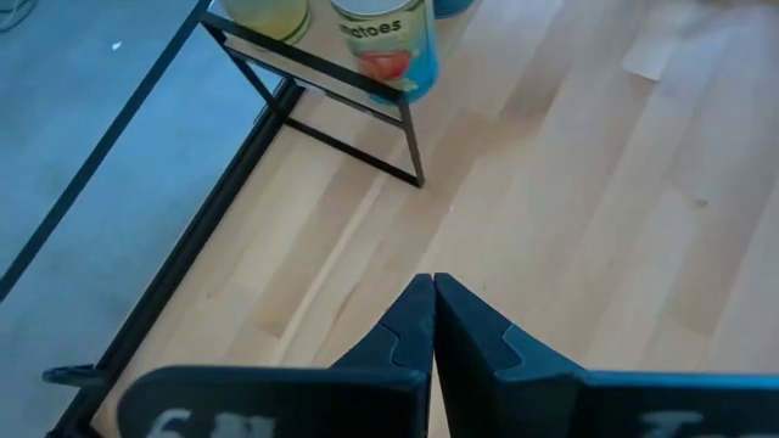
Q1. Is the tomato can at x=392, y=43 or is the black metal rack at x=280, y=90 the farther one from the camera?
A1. The black metal rack

